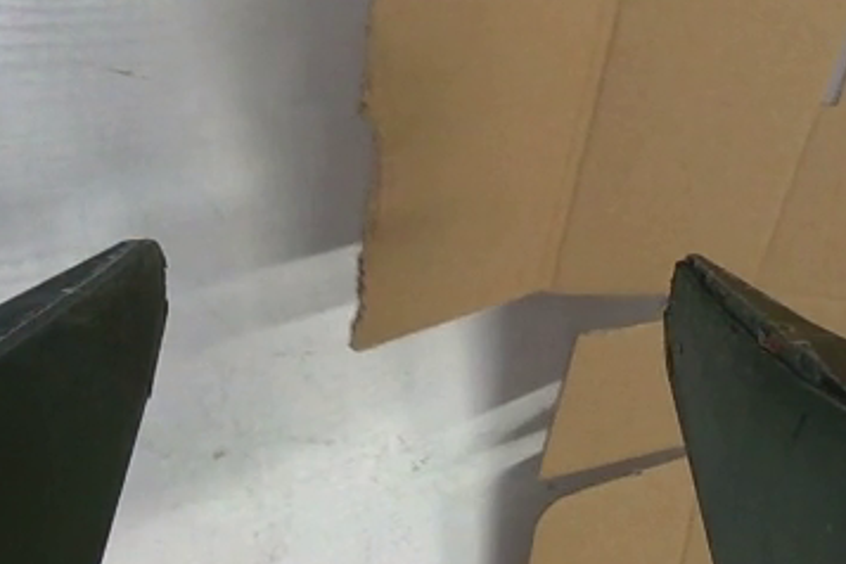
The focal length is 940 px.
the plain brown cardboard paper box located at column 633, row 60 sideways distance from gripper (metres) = right: 0.048
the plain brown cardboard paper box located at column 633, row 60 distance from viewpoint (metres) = 0.213
